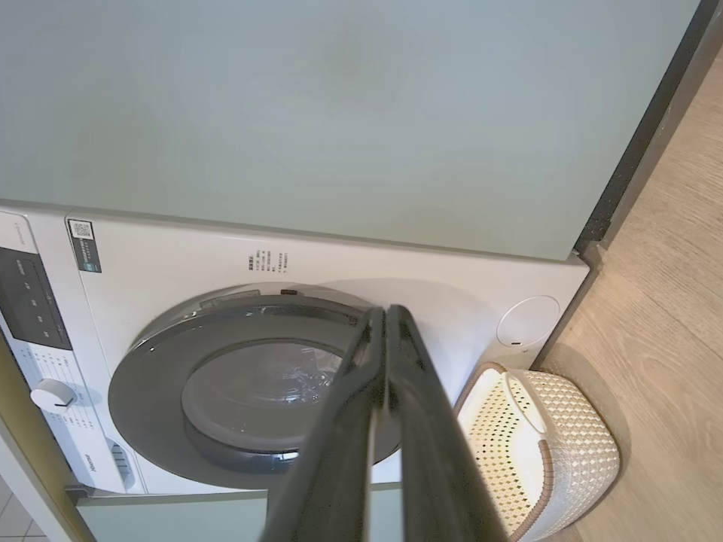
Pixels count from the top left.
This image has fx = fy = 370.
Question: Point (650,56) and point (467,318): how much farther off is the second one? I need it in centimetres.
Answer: 17.7 centimeters

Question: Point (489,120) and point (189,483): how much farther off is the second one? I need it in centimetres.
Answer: 32.1 centimeters

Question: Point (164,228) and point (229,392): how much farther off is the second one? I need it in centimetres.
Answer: 18.2 centimeters

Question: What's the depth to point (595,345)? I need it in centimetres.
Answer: 54.1 centimeters

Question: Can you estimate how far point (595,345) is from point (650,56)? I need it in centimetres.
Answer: 39.6 centimeters

